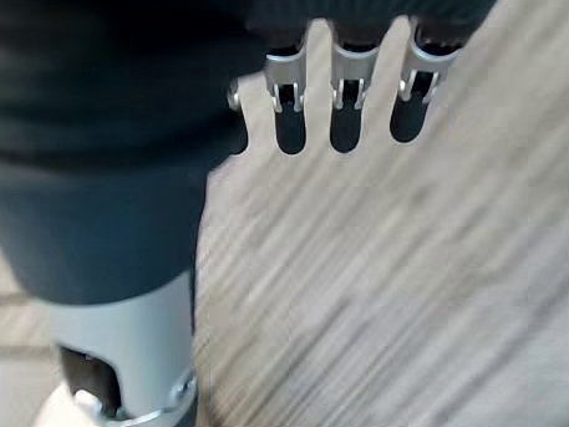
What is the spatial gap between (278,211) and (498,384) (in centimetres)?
60.1

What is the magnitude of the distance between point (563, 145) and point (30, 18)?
76.8 centimetres

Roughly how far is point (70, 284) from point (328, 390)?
2.637 ft

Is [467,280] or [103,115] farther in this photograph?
[467,280]

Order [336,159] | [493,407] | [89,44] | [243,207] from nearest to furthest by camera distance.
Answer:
[89,44] → [493,407] → [336,159] → [243,207]

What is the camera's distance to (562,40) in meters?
0.684

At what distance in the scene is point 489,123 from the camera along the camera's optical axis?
727 mm

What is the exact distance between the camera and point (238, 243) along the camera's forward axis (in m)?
1.092

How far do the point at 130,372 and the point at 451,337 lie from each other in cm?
68.4

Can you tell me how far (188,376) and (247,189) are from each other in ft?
3.396

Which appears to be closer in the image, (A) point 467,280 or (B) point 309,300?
(A) point 467,280

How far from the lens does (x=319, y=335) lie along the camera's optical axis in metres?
0.840

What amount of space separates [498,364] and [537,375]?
0.168 ft

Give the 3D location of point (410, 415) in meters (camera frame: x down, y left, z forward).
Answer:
(0.349, -0.217, 0.679)

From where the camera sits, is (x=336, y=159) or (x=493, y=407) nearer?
(x=493, y=407)

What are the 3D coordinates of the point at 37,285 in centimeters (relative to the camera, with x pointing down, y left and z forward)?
(1.5, 5.1, 7.9)

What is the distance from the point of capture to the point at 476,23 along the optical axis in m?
0.067

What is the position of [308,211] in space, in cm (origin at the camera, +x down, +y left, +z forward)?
(-0.6, -5.7, 95.5)

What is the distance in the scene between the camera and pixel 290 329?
89.3cm

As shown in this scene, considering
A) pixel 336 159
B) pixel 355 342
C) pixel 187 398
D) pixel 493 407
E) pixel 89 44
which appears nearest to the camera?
pixel 89 44

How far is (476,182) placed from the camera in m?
0.714

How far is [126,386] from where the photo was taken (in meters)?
0.093

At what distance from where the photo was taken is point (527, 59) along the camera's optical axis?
71.5 centimetres
